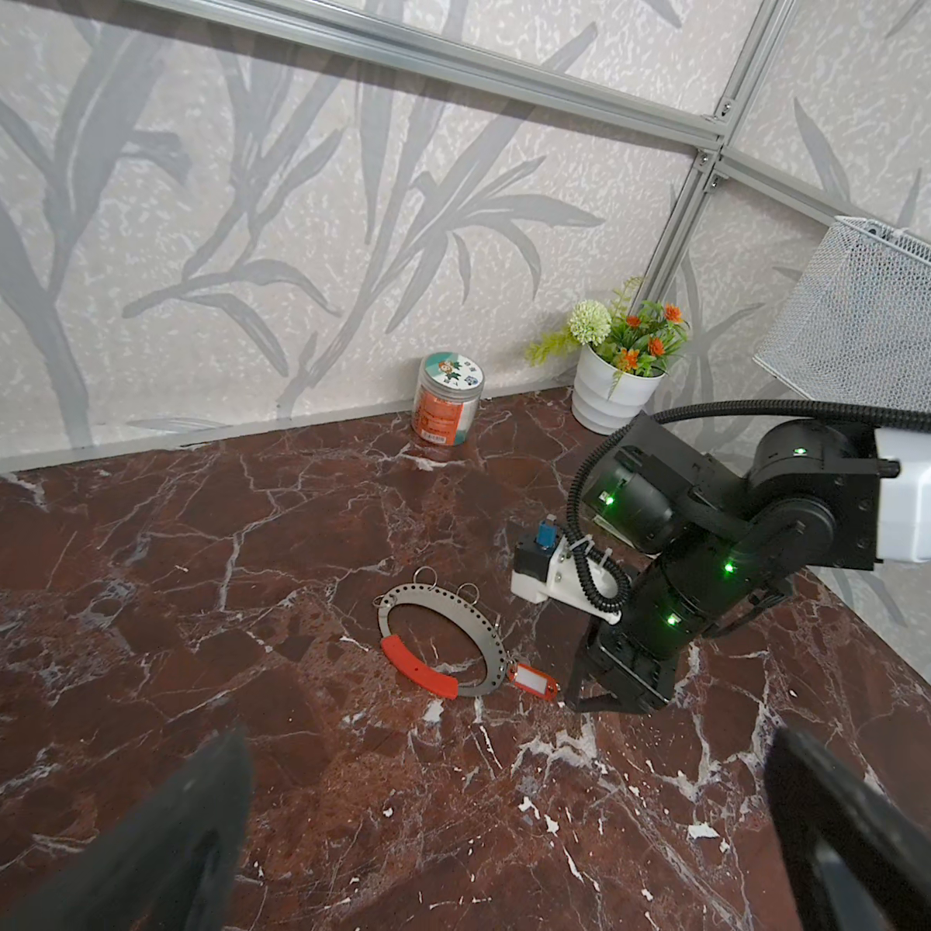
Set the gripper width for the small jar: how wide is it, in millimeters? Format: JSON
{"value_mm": 77}

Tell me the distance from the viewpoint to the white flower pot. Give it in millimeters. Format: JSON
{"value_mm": 774}

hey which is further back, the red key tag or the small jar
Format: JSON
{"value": "small jar"}

